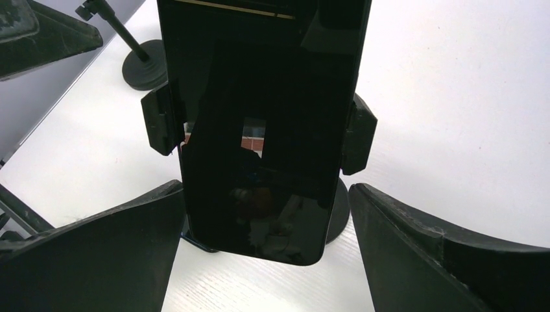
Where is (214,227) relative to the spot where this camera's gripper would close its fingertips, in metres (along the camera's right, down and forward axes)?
(-0.025, 0.016, -0.016)

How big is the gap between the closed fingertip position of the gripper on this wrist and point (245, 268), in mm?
248

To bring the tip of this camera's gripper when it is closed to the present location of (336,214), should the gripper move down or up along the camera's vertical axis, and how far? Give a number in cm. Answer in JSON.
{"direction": "down", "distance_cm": 5.7}

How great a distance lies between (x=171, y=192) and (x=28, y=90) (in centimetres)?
63.3

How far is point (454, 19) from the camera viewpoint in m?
0.45

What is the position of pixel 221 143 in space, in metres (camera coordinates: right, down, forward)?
(-0.021, -0.004, 0.113)

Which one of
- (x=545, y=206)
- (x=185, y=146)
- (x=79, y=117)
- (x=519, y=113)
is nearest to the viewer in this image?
(x=185, y=146)

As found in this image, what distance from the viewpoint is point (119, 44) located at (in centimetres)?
59.2

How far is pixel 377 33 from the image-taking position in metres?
0.47

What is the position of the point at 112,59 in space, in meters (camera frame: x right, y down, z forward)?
(-0.334, -0.198, 0.578)

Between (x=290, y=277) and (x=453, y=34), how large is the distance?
44.0 centimetres

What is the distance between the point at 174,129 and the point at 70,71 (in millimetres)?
658

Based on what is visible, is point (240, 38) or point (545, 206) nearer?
point (240, 38)

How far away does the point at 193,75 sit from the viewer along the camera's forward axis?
0.338 feet

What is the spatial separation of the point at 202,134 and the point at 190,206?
38mm

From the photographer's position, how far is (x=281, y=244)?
0.435 ft

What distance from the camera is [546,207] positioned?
32.0 centimetres

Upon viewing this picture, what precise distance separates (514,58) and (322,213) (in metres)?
0.46

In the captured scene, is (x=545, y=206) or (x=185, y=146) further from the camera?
(x=545, y=206)

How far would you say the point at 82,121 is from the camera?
52.5cm

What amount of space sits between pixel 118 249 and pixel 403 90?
0.43 m

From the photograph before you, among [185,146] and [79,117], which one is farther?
[79,117]

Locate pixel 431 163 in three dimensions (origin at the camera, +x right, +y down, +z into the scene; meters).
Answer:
(0.209, 0.011, 0.365)

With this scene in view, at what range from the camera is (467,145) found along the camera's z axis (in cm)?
36.5

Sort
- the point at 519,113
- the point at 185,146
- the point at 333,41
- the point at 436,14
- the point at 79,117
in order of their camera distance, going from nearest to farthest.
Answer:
the point at 333,41, the point at 185,146, the point at 519,113, the point at 436,14, the point at 79,117

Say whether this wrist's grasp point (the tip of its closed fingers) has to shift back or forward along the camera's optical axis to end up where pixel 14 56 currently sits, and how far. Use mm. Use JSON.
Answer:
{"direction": "forward", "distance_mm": 26}

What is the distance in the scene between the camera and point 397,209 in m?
0.10
